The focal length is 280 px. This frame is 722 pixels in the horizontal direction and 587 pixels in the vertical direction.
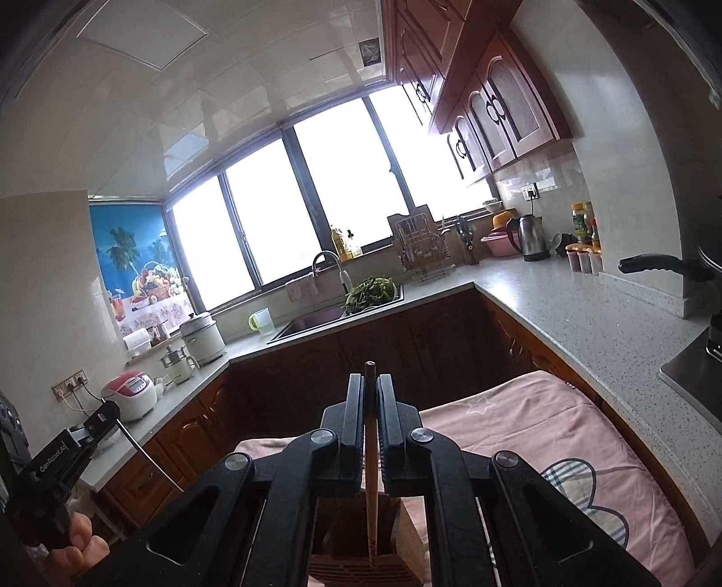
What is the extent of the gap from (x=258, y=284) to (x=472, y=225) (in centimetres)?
165.4

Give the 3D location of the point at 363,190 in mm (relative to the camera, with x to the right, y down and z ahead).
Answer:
(-24, -867, 1892)

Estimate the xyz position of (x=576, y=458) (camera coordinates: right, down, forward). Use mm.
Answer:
(308, 218, 277)

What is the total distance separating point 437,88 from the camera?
3.021ft

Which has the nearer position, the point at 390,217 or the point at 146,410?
the point at 146,410

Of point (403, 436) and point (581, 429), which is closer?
point (403, 436)

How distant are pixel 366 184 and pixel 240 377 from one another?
1.555 m

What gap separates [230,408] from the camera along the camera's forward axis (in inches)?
53.72

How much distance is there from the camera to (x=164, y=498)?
0.710 m

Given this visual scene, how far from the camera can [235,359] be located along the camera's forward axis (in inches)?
58.27

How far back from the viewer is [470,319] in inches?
49.71

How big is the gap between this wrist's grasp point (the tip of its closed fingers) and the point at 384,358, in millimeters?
1266

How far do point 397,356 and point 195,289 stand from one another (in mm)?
1941

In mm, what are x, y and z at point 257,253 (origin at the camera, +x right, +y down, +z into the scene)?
(-885, -458, 2099)

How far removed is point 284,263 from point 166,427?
58.92 inches

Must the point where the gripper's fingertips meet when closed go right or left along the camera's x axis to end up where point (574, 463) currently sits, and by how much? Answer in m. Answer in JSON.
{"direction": "right", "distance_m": 0.300}

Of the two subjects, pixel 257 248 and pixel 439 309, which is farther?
pixel 257 248

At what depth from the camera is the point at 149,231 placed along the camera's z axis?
1762 mm

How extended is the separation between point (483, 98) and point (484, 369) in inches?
50.05

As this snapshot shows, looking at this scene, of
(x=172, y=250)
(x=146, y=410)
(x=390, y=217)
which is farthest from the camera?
(x=172, y=250)

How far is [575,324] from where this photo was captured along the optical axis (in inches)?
20.95

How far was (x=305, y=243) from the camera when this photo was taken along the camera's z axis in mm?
2036

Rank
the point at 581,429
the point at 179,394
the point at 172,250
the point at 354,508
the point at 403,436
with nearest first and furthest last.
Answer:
the point at 403,436
the point at 354,508
the point at 581,429
the point at 179,394
the point at 172,250

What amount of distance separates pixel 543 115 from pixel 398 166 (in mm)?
1390

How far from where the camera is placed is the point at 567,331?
0.524 m

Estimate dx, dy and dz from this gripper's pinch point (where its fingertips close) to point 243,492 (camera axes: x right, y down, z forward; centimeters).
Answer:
(-3.1, 0.8, -7.7)

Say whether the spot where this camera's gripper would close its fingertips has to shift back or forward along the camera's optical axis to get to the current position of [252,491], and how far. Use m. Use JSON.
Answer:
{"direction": "back", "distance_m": 0.073}
